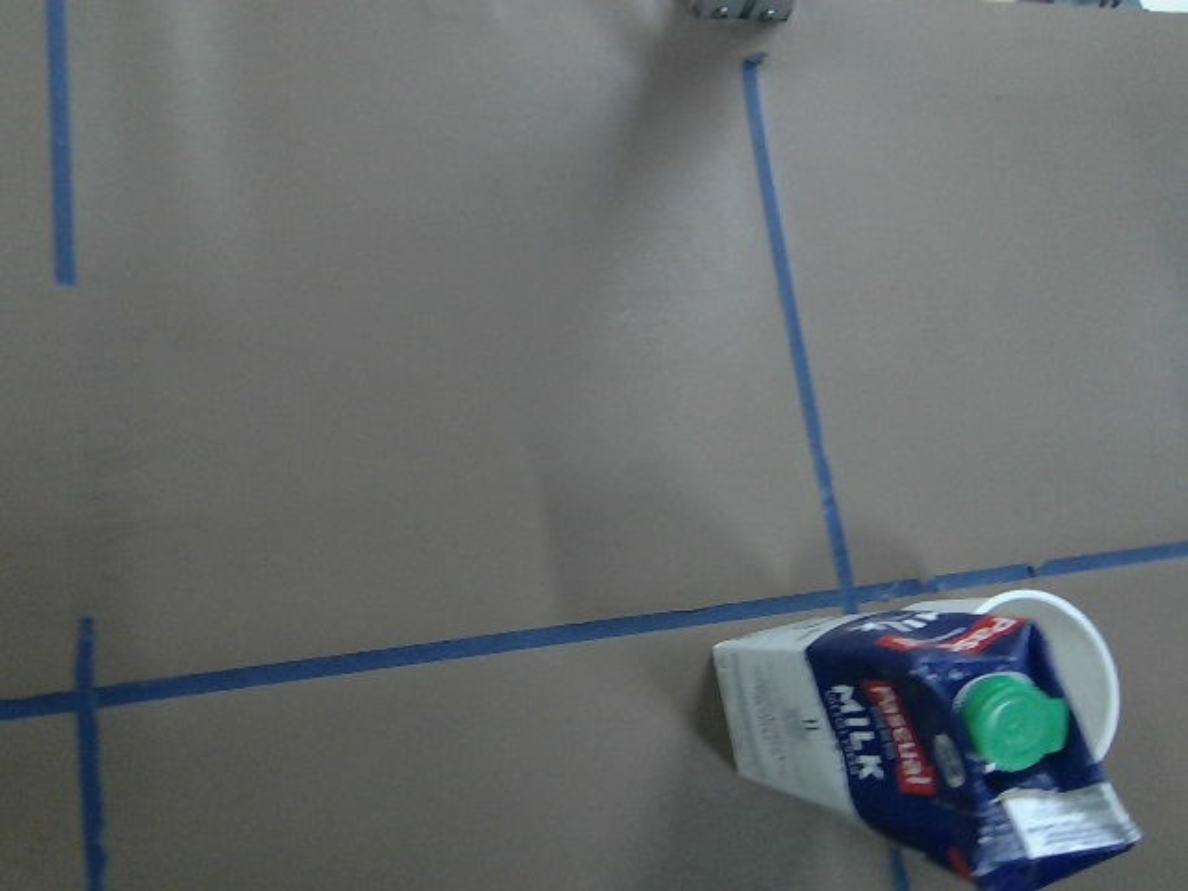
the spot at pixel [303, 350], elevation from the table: 0 millimeters.
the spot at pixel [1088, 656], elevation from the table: 77 millimeters.
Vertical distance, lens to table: 464 millimeters.
